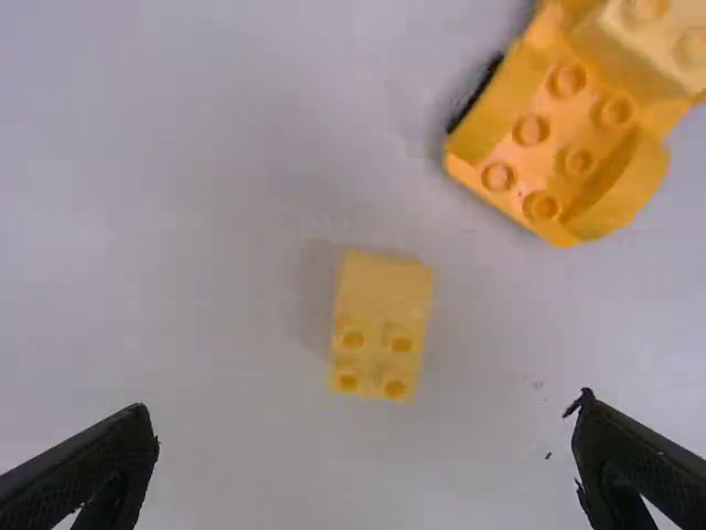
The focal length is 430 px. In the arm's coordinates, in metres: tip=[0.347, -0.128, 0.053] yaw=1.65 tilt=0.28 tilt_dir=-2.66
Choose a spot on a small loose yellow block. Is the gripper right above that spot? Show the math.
Small loose yellow block: at (381, 325)
Going straight down, the gripper lands at: (382, 334)
Gap right in the image ~ -0.001 m
Gap up in the image ~ 0.003 m
Image right, in the arm's axes = (cos(yaw), sin(yaw)) = (cos(1.65), sin(1.65)) = (-0.079, 0.997)
Image up, in the arm's axes = (-sin(yaw), cos(yaw)) = (-0.997, -0.079)
Move = gap right * image right + gap up * image up = -0.001 * (-0.079, 0.997) + 0.003 * (-0.997, -0.079) = (-0.003, -0.001) m
Goal = tip + move = (0.347, -0.128) + (-0.003, -0.001) = (0.344, -0.129) m
Distance to move = sqrt((-0.003)**2 + (-0.001)**2) = 0.003 m
Lined up (within 0.02 m)? 0.003 < 0.02, so yes
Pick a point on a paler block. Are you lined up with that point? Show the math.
Paler block: at (651, 38)
Going straight down, the gripper lands at: (382, 334)
Gap right in the image ~ 0.070 m
Gap up in the image ~ 0.088 m
Image right, in the arm's axes = (cos(yaw), sin(yaw)) = (cos(1.65), sin(1.65)) = (-0.079, 0.997)
Image up, in the arm's axes = (-sin(yaw), cos(yaw)) = (-0.997, -0.079)
Move = gap right * image right + gap up * image up = 0.070 * (-0.079, 0.997) + 0.088 * (-0.997, -0.079) = (-0.093, 0.063) m
Goal = tip + move = (0.347, -0.128) + (-0.093, 0.063) = (0.254, -0.065) m
Distance to move = sqrt((-0.093)**2 + 0.063**2) = 0.112 m
Lined up (within 0.02 m)? 0.112 >= 0.02, so no
